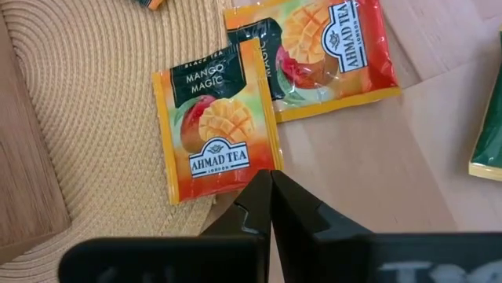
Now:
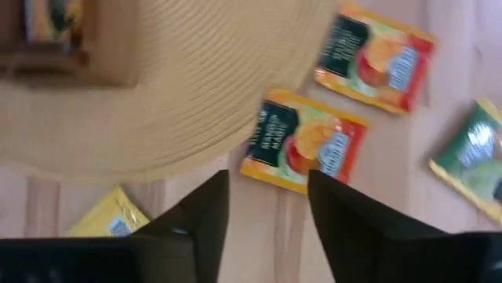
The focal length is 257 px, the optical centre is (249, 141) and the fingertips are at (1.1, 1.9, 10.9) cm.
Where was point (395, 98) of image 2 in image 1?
[362, 81]
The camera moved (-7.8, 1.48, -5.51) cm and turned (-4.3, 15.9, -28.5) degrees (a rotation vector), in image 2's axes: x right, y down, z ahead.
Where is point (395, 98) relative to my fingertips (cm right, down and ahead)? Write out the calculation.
Match in image 1: (362, 81)
Lens distortion: small
Without the rotation = (362, 81) rotated by (4.3, -15.9, 28.5) degrees = (306, 108)
Parallax in x = 306 − 395 = -89 px
Pixels from centre = 306 − 249 = 57 px
Depth = (focal length × move right − pixels from centre × move ahead) / parallax = (257 × (-7.8) − 57 × (-5.51)) / (-89) = (-2004.6 − (-314.07)) / (-89) = -1690.53 / (-89) = 19.0 cm
Right of the camera = (x − centre x) × depth / focal length = (395 − 249) × 19.0 / 257 = 10.8 cm
Down from the camera = (y − centre y) × depth / focal length = (98 − 141) × 19.0 / 257 = -3.2 cm
From the fingertips = (right, down, depth) − fingertips = (10.8, -3.2, 19.0) − (1.1, 1.9, 10.9) = (9.7, -5.1, 8.1) cm
Between the fingers? no
